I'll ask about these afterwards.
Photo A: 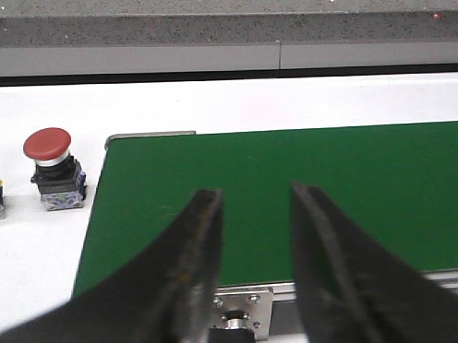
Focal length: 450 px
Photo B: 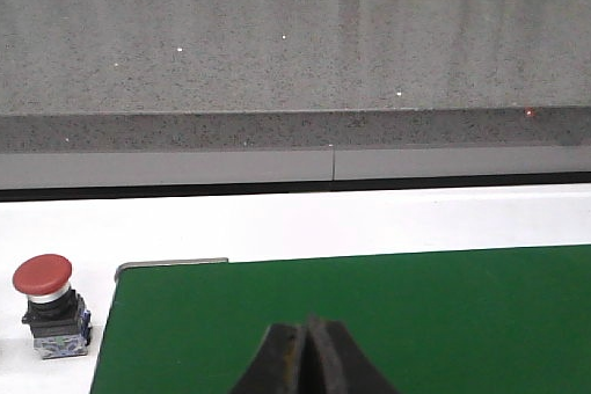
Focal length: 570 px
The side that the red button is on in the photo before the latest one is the left.
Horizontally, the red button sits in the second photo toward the left.
